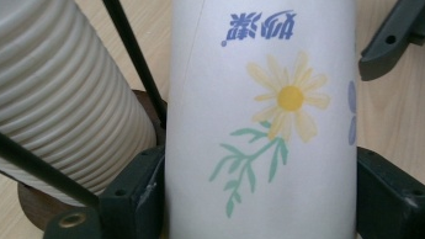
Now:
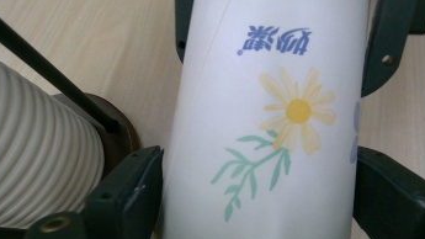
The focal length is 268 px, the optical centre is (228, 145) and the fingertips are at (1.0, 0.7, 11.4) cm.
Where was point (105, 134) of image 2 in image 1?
[159, 128]
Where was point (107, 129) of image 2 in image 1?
[161, 124]
